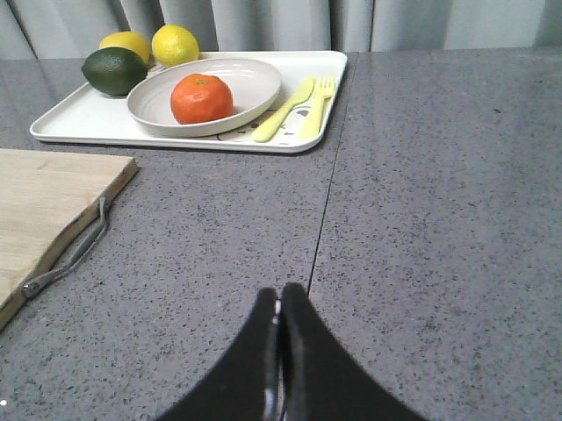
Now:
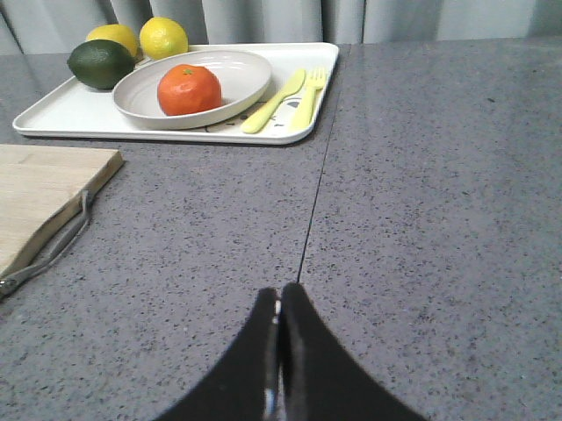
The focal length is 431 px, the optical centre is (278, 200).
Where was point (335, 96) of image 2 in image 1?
[343, 104]
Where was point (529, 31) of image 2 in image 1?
[535, 40]
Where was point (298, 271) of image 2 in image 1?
[308, 279]
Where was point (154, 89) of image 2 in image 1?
[168, 98]
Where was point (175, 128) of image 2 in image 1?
[188, 136]
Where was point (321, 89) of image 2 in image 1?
[330, 97]
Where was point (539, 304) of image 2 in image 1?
[542, 315]
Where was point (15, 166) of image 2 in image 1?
[34, 172]
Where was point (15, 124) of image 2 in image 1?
[32, 129]
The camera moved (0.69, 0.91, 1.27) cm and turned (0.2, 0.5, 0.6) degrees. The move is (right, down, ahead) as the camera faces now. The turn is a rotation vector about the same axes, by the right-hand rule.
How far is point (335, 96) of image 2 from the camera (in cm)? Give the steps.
In image 1: (343, 104)
Lens distortion: small
With the camera's turn undone = (343, 104) rotated by (-0.2, -0.5, -0.6) degrees = (338, 105)
Shift in y = 105 − 96 = 9 px, too small to triangulate
Depth by eye ≈ 53.4 cm
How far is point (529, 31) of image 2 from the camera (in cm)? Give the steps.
In image 1: (535, 40)
Lens distortion: small
With the camera's turn undone = (535, 40) rotated by (-0.2, -0.5, -0.6) degrees = (528, 40)
Shift in y = 40 − 31 = 9 px, too small to triangulate
Depth by eye ≈ 62.5 cm
